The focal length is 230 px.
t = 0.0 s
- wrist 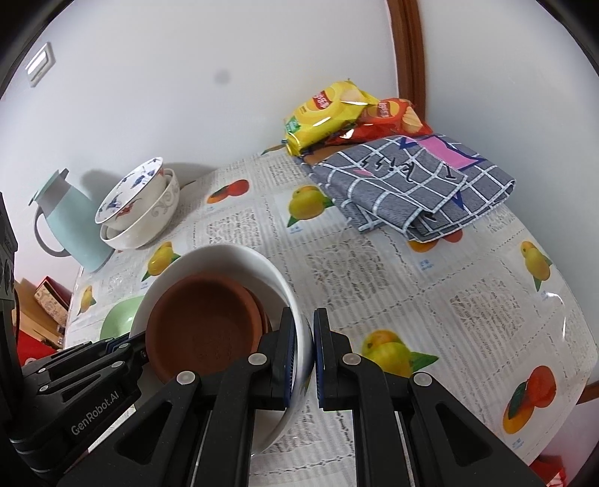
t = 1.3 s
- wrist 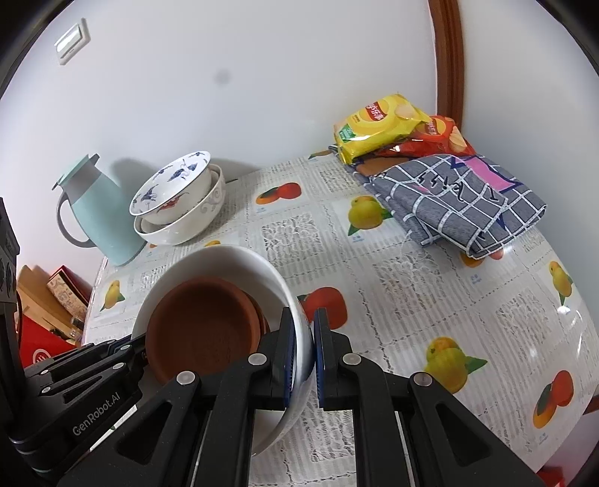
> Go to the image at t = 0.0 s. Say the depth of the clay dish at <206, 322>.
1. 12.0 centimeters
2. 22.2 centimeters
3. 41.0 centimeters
1.
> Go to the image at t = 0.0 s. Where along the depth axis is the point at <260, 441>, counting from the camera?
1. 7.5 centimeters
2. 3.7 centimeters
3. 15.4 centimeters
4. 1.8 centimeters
1.
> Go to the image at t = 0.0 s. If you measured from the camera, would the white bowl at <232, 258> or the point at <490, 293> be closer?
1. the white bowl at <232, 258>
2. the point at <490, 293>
1.
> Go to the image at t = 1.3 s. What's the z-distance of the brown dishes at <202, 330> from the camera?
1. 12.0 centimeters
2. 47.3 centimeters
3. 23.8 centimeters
1.
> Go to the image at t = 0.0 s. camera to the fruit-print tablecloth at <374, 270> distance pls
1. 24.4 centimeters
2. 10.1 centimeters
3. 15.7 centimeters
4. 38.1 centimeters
1.
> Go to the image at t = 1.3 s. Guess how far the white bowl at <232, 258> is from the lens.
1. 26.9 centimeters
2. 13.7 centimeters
2.
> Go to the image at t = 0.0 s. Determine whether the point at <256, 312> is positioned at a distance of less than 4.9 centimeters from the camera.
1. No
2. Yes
1.
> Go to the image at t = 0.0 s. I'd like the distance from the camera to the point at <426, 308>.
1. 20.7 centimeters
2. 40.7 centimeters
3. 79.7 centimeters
1.
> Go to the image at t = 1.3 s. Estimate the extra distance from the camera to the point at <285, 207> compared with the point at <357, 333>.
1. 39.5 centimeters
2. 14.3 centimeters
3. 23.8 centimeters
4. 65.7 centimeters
2.
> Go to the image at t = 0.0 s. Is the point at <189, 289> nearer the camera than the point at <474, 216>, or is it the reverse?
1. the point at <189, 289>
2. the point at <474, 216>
1.
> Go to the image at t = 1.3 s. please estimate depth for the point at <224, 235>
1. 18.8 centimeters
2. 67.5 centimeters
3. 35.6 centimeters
3.
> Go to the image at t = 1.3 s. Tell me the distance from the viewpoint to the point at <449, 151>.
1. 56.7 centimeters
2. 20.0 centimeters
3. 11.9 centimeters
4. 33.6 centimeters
4.
